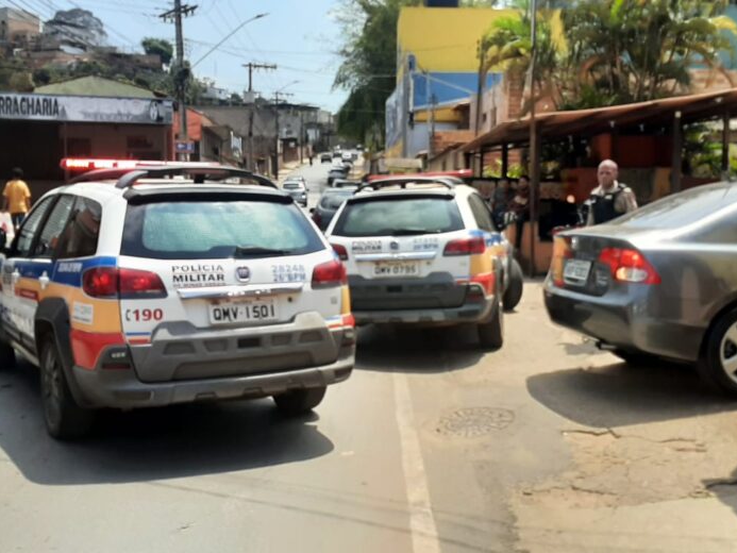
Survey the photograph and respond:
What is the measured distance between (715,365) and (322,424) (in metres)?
2.80

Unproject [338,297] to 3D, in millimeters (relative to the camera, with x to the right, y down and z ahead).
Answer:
(-194, 135, 5721)

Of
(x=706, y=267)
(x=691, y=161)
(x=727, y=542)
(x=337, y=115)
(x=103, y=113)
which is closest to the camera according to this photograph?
(x=727, y=542)

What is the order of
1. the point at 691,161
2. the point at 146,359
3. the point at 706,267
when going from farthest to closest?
the point at 691,161
the point at 706,267
the point at 146,359

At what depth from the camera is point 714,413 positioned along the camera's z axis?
239 inches

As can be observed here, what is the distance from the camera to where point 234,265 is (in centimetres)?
529

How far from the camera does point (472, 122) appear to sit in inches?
1458

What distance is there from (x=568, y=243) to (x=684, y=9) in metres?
15.3

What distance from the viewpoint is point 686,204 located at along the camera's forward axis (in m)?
6.79

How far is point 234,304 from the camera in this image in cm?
526

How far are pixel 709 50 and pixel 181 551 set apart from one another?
1956cm

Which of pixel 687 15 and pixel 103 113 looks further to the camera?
pixel 103 113

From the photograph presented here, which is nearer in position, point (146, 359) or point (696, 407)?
point (146, 359)

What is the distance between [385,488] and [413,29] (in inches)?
1842

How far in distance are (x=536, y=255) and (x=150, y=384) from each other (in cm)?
1097

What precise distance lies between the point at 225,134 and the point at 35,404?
59.7 meters

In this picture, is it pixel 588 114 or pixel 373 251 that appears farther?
pixel 588 114

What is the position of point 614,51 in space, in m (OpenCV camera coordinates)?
(5.74, -5.26, 20.61)

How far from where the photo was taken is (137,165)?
812 centimetres

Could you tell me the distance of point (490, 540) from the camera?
4.29 meters

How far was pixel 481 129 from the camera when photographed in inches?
1341

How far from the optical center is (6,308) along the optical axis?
276 inches

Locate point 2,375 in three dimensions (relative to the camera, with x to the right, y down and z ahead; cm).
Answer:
(-321, 87, 769)
